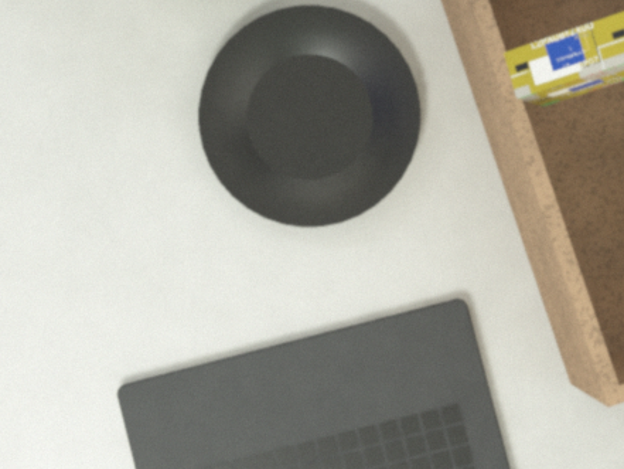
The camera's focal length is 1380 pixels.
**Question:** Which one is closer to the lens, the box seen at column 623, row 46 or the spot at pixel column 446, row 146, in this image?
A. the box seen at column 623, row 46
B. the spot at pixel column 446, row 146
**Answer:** A.

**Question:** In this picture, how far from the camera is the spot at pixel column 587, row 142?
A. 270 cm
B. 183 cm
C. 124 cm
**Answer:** C.

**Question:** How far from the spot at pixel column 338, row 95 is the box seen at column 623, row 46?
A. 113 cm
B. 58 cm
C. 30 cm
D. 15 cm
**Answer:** C.

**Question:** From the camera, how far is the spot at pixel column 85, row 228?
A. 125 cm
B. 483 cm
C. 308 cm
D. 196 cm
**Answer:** A.

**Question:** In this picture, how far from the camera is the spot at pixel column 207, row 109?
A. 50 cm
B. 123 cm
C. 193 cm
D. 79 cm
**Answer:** B.

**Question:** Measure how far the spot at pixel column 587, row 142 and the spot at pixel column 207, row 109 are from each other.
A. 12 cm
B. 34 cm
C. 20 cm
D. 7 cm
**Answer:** B.

